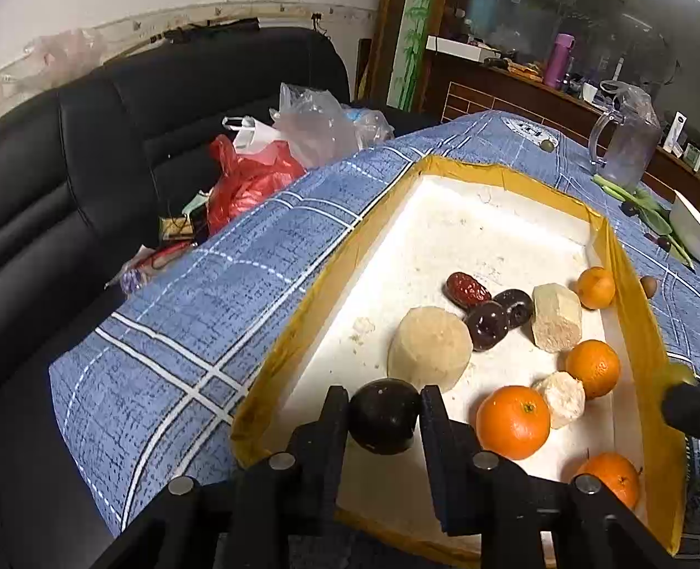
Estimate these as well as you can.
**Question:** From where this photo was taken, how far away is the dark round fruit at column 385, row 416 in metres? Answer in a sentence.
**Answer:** Its depth is about 0.108 m.

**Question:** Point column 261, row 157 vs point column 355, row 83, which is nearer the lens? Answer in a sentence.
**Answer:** The nearer one is point column 261, row 157.

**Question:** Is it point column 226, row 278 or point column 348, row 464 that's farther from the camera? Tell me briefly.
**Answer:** Point column 226, row 278, by depth.

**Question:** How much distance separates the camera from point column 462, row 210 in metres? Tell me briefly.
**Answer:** About 0.288 m from the camera.

